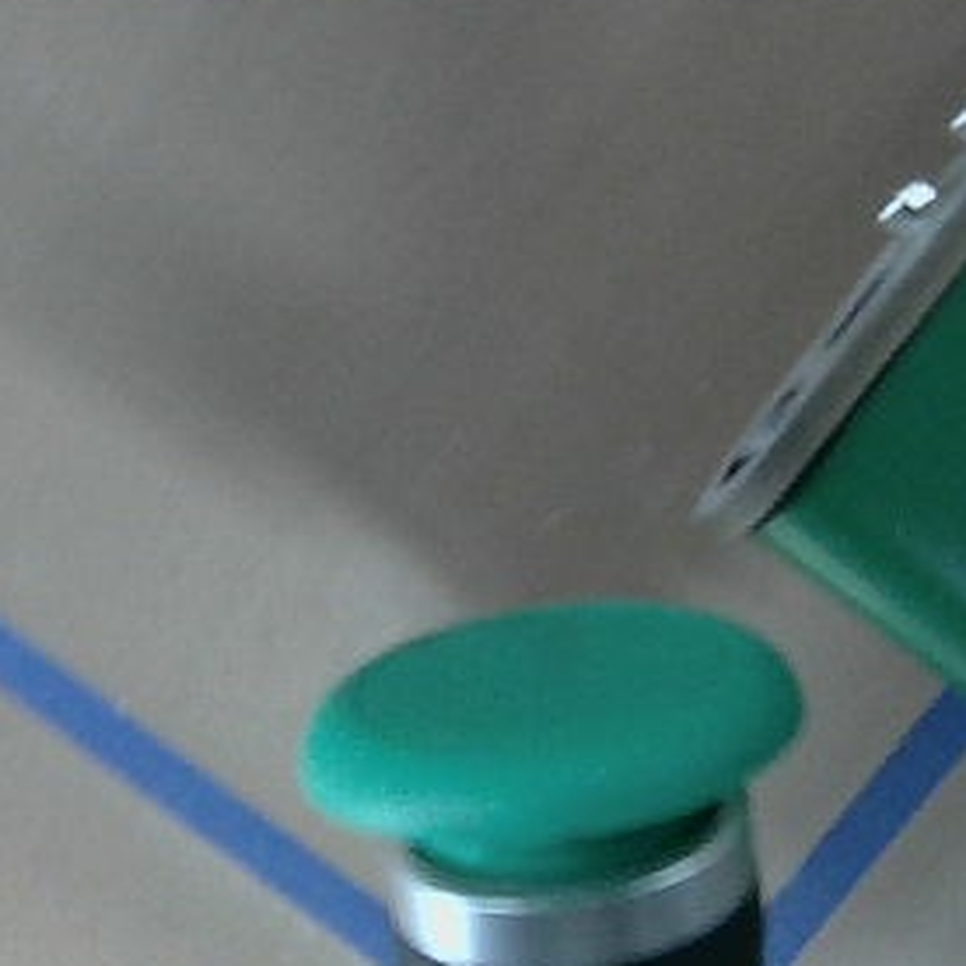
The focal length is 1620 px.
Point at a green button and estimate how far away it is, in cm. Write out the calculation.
Pixel: (551, 743)
Edges: (306, 776), (800, 715)
Span in pixels = sqrt((800 - 306)**2 + (776 - 715)**2) = 498 px
Real span ~ 4.6 cm
Distance = focal length * real span / span in pixels = 1620 * 4.6 / 498 = 15.0 cm
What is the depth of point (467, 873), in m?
0.140
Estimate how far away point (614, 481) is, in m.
0.271
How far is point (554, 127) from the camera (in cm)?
26.3
